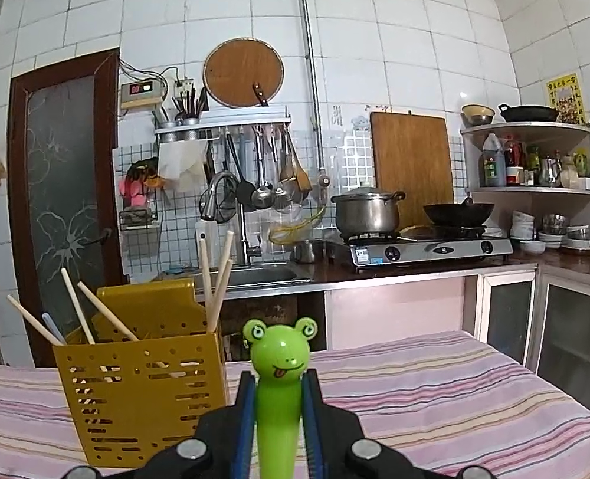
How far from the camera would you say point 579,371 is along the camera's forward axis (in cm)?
103.8

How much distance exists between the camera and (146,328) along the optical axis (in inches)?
13.58

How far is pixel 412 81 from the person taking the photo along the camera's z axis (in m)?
1.739

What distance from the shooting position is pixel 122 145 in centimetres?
152.7

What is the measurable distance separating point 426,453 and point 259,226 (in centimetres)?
136.4

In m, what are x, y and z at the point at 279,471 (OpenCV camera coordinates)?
(-0.004, 0.075, 0.100)

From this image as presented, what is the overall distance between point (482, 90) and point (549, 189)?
2.461ft

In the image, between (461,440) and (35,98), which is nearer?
(461,440)

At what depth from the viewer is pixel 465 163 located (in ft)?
5.941

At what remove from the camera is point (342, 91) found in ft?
5.509

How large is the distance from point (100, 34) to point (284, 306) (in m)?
1.640

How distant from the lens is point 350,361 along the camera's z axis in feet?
1.590

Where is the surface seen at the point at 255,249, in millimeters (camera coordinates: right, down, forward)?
(-172, 41, 1570)

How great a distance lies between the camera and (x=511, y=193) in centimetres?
178.8

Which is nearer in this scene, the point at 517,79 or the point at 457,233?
the point at 457,233

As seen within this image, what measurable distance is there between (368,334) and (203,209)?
87.1 centimetres

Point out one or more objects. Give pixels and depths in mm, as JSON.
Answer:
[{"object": "frog fork", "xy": [277, 429], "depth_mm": 103}]

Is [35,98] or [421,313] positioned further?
[35,98]
